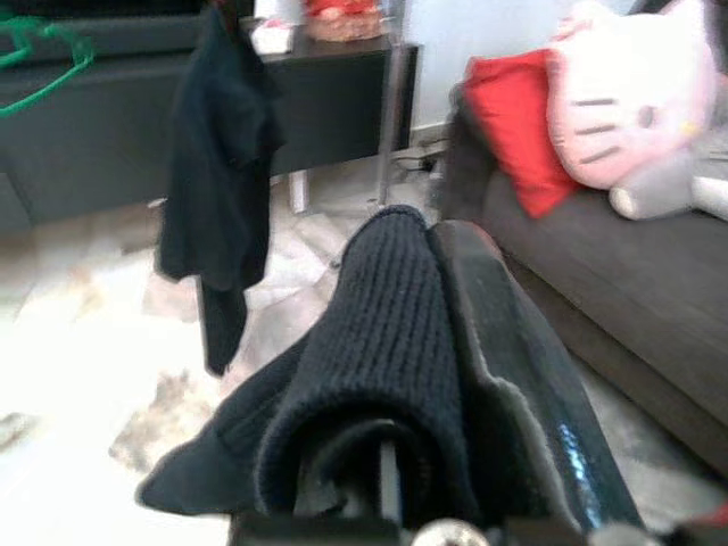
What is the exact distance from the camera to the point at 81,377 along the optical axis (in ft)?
3.323

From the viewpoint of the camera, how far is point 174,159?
607 mm

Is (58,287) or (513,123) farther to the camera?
(58,287)

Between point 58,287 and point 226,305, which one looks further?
point 58,287

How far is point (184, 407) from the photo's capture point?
3.216 ft

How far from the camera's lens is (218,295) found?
81.8 cm

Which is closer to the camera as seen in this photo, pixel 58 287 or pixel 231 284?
pixel 231 284

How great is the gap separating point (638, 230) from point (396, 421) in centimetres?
94.8

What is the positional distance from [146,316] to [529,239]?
0.949m

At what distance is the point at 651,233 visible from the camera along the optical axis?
0.855 meters

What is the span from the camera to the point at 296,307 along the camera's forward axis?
1.247 m

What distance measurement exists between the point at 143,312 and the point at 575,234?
1032 mm

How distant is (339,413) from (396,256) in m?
0.026

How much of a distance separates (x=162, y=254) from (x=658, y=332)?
2.807ft

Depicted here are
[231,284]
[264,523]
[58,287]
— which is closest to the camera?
[264,523]

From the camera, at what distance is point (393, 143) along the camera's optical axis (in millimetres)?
969

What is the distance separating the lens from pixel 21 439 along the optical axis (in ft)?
2.948

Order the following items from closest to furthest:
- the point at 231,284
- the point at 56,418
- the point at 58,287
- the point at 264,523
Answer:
1. the point at 264,523
2. the point at 231,284
3. the point at 56,418
4. the point at 58,287

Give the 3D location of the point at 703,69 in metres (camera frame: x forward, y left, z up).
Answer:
(0.881, -0.648, 0.372)

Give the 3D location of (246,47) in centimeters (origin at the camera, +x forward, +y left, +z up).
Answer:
(68.3, 17.5, 32.3)

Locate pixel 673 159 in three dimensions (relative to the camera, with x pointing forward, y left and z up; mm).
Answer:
(846, -570, 194)

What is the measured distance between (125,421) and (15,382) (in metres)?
0.276

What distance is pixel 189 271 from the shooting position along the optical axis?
71.2 centimetres
